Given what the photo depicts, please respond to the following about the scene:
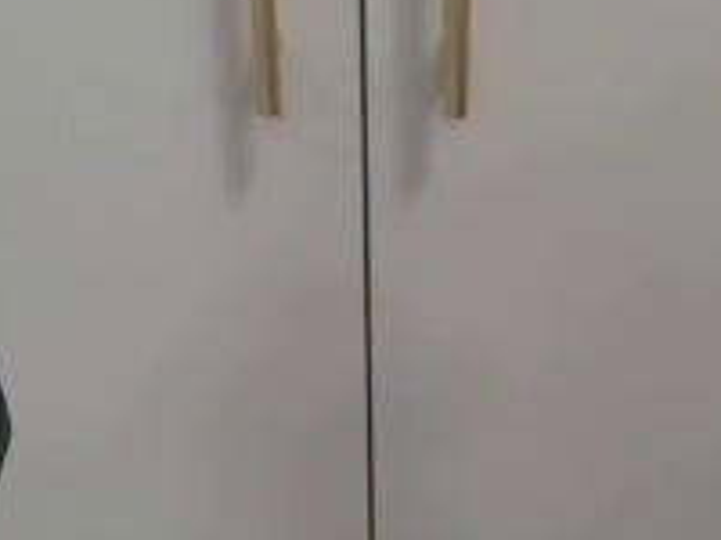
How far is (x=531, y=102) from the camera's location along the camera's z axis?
0.530 m

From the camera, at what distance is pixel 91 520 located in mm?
644

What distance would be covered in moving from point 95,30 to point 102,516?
10.57 inches

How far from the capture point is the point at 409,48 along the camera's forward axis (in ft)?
1.708

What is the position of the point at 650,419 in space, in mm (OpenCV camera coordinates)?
(149, 78, 603)

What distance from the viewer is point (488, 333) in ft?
1.912

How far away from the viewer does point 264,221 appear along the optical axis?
0.560 meters

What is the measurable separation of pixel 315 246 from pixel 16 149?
0.143m

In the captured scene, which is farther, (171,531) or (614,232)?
(171,531)

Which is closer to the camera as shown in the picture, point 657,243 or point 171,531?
point 657,243

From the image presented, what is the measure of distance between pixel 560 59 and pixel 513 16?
2.8 centimetres

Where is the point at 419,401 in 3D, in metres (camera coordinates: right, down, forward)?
(0.030, 0.068, 0.603)

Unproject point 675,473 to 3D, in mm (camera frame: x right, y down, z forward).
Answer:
(167, 109, 619)

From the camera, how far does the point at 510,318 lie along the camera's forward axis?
579 millimetres

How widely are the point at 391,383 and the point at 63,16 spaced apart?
0.232 meters

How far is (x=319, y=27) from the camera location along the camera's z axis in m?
0.518

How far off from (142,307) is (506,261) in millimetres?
178

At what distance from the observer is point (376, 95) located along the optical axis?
0.530 meters

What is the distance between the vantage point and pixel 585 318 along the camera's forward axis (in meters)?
0.578

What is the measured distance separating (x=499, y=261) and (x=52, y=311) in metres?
0.220
